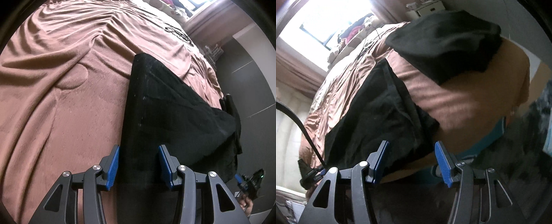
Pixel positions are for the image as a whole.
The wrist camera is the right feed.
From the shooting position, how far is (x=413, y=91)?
261 millimetres

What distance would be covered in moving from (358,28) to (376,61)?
52.29 inches

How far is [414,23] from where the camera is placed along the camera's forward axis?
0.957ft

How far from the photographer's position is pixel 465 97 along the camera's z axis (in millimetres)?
191

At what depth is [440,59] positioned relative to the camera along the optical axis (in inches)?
7.38

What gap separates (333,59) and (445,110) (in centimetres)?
172.7

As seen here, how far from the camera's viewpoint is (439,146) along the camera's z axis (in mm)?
102

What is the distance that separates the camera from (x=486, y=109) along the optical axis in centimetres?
17.8

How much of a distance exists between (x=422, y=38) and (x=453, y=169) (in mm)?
270

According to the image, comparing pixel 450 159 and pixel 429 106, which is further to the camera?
pixel 429 106

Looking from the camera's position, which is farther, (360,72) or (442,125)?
(360,72)

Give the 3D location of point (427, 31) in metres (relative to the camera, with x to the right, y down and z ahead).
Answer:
(0.034, -0.199, 0.226)

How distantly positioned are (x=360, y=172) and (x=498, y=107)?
0.24m

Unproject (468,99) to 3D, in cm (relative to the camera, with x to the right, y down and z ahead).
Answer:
(10.0, -2.4, 18.8)

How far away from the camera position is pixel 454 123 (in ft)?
0.63

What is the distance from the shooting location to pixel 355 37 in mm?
1138

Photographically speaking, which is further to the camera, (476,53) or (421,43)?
(421,43)
